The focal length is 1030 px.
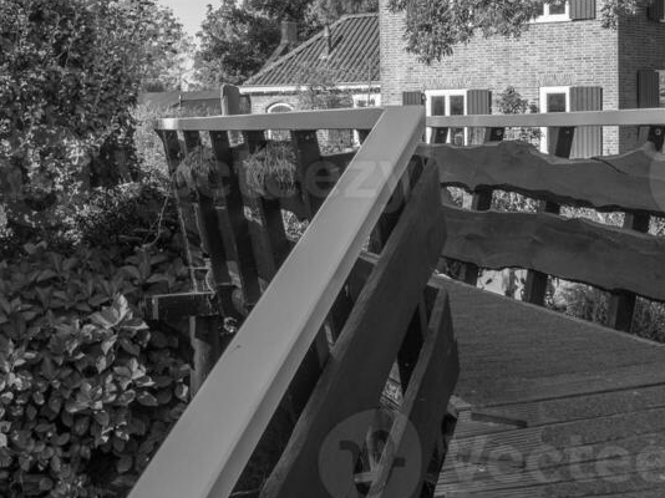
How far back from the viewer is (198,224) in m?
7.66

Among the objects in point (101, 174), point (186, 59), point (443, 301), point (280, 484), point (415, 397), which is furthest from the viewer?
point (186, 59)

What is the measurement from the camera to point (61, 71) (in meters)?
10.2

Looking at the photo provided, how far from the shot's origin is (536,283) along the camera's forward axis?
624 centimetres

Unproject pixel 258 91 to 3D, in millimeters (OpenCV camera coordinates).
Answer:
(-2536, -5431, 35152)

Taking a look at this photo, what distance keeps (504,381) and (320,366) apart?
6.76 feet

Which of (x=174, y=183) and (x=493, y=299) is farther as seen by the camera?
(x=174, y=183)

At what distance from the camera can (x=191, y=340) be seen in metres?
8.13

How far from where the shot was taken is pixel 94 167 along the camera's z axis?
1078 centimetres

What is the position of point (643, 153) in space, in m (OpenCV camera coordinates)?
(1.49, -0.46, 4.89)

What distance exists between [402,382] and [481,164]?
3.33 m

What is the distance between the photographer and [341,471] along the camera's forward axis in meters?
2.22

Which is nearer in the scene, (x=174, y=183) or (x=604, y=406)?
(x=604, y=406)

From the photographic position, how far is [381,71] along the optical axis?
29.0 meters

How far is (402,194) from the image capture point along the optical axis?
10.9 feet

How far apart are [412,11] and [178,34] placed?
124 ft

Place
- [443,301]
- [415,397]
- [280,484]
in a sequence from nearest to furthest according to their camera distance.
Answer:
[280,484] → [415,397] → [443,301]

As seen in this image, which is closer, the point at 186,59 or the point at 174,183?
the point at 174,183

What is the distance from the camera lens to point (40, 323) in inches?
321

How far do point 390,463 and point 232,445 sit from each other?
1262 mm

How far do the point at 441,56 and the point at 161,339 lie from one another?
8131 millimetres

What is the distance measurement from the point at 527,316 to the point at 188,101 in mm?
4404

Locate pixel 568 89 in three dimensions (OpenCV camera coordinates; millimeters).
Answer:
(5478, -3719, 23558)
